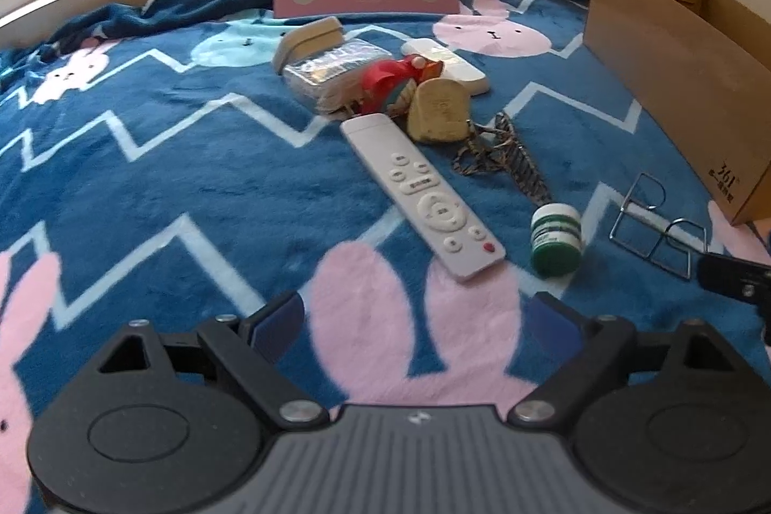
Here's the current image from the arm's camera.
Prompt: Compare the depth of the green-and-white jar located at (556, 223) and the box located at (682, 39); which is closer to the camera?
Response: The green-and-white jar, it seems.

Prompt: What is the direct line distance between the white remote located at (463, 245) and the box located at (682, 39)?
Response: 29.1cm or so.

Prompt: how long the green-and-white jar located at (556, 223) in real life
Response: It's 4.3cm long.

